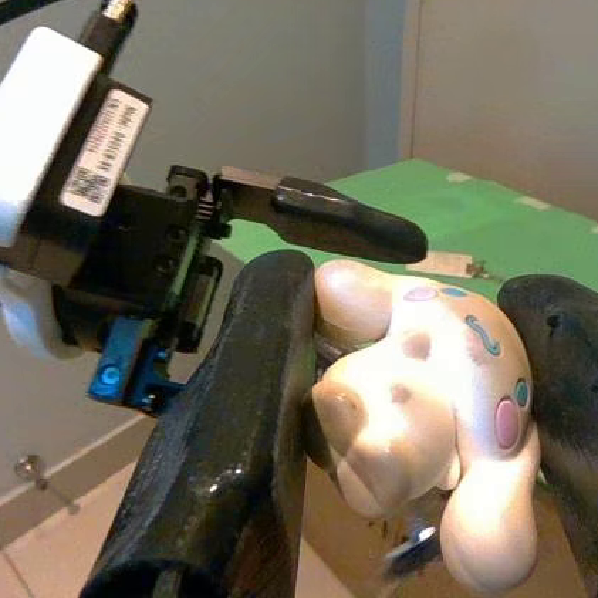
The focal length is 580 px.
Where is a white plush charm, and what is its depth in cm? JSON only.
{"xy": [426, 406], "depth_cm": 8.1}
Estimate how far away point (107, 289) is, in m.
0.15
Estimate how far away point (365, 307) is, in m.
0.10
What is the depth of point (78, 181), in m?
0.12
